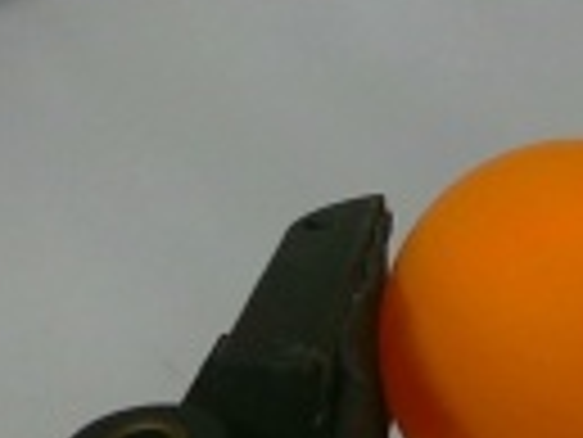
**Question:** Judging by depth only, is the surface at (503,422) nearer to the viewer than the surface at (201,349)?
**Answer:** Yes

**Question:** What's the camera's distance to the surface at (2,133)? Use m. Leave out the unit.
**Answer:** 0.217

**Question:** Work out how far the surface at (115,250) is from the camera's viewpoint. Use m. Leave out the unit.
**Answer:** 0.198

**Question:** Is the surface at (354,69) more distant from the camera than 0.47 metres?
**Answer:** No

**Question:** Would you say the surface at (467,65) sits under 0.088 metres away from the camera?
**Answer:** No

